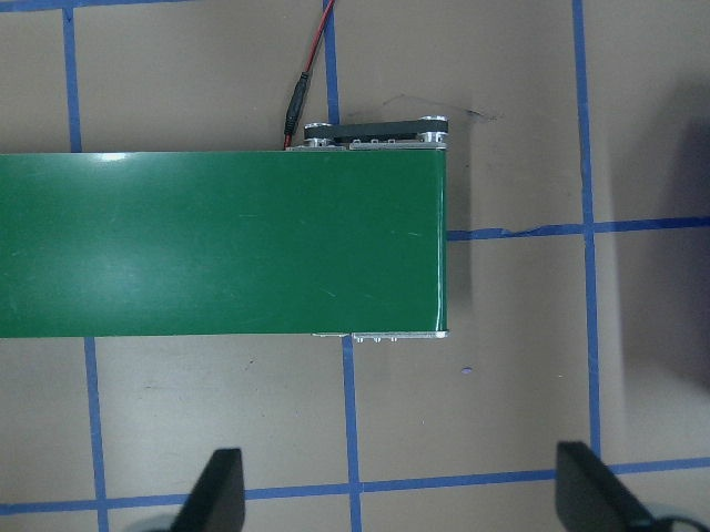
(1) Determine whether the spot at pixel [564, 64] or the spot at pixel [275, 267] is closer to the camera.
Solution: the spot at pixel [275, 267]
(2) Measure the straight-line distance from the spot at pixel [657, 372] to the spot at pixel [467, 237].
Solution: 234 millimetres
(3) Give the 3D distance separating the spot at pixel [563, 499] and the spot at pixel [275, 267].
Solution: 312 millimetres
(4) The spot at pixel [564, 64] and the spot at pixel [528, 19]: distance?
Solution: 55 millimetres
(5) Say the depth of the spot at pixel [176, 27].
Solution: 479 millimetres
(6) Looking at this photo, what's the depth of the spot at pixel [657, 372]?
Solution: 508 millimetres
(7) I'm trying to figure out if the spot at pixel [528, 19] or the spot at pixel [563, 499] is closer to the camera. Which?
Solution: the spot at pixel [563, 499]
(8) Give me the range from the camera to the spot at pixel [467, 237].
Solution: 495 millimetres
